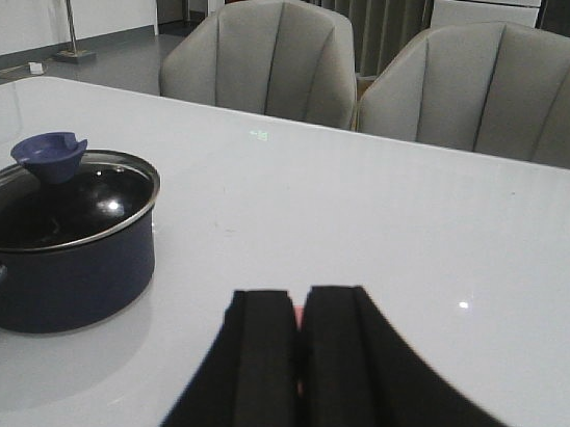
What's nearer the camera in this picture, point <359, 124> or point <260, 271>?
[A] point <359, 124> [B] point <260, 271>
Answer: B
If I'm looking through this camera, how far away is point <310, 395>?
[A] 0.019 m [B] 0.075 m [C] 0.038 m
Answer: B
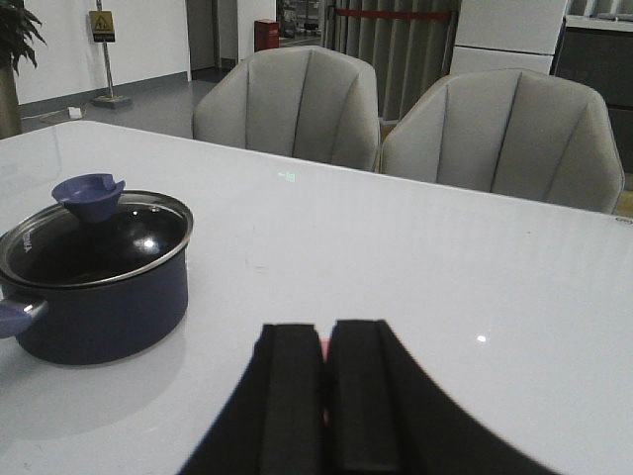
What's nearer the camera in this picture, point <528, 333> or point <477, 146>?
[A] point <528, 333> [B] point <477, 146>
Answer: A
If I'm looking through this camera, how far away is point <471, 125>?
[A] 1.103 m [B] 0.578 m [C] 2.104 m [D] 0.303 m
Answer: A
